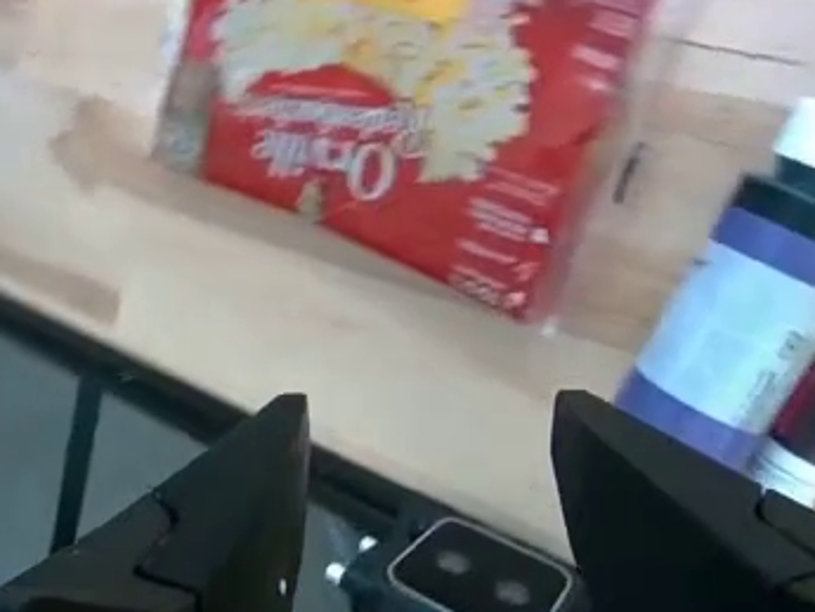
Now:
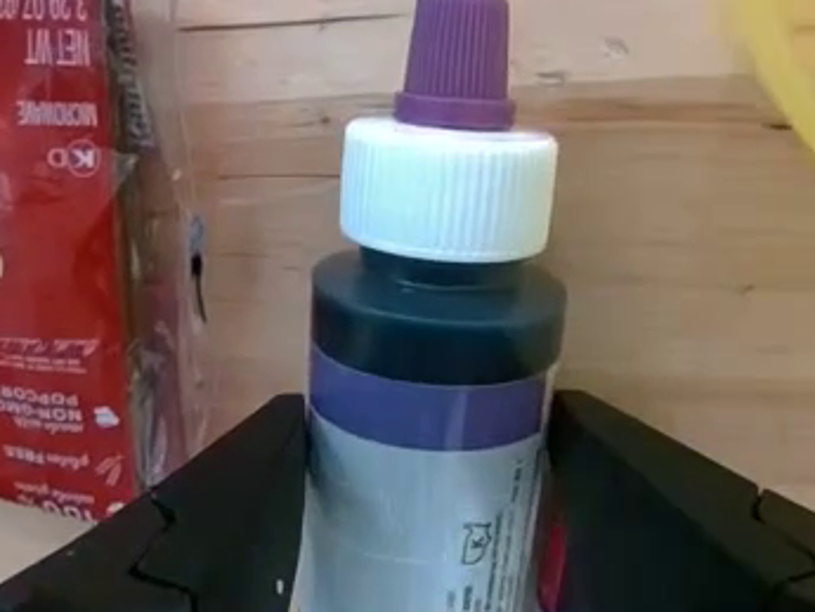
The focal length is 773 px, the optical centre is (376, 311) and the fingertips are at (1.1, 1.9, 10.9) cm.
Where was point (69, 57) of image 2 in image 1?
[619, 30]
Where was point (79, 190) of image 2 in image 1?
[590, 101]
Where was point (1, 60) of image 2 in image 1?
[577, 21]
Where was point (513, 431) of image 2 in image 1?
out of view
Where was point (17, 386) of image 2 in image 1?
[493, 202]
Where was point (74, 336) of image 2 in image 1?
[546, 182]
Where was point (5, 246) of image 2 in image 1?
[533, 119]
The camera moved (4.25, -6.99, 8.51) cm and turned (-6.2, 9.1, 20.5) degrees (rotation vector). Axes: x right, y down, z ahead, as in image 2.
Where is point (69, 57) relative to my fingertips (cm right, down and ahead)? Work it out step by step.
Same point in image 1: (619, 30)
Lens distortion: small
With the camera's turn undone = (619, 30) rotated by (6.2, -9.1, -20.5) degrees = (371, -107)
Parallax in x = 371 - 69 = 302 px
Pixels from centre = 371 - 376 = -5 px
Depth = (focal length * move right - pixels from centre * move ahead) / parallax = (773 * 4.25 - (-5) * 8.51) / 302 = (3285.25 - (-42.55)) / 302 = 3327.8 / 302 = 11.0 cm
Right of the camera = (x - centre x) * depth / focal length = (69 - 376) * 11.0 / 773 = -4.4 cm
Down from the camera = (y - centre y) * depth / focal length = (57 - 311) * 11.0 / 773 = -3.6 cm
Offset = (right, down, depth) - fingertips = (-4.4, -3.6, 11.0) - (1.1, 1.9, 10.9) = (-5.5, -5.5, 0.1) cm
Would the fingertips close on that exact spot? no
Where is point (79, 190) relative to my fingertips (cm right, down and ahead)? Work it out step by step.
Same point in image 1: (590, 101)
Lens distortion: small
With the camera's turn undone = (590, 101) rotated by (6.2, -9.1, -20.5) degrees = (368, -26)
Parallax in x = 368 - 79 = 289 px
Pixels from centre = 368 - 376 = -8 px
Depth = (focal length * move right - pixels from centre * move ahead) / parallax = (773 * 4.25 - (-8) * 8.51) / 289 = (3285.25 - (-68.08)) / 289 = 3353.33 / 289 = 11.6 cm
Right of the camera = (x - centre x) * depth / focal length = (79 - 376) * 11.6 / 773 = -4.5 cm
Down from the camera = (y - centre y) * depth / focal length = (190 - 311) * 11.6 / 773 = -1.8 cm
Offset = (right, down, depth) - fingertips = (-4.5, -1.8, 11.6) - (1.1, 1.9, 10.9) = (-5.6, -3.7, 0.7) cm
Would the fingertips close on that exact spot? no
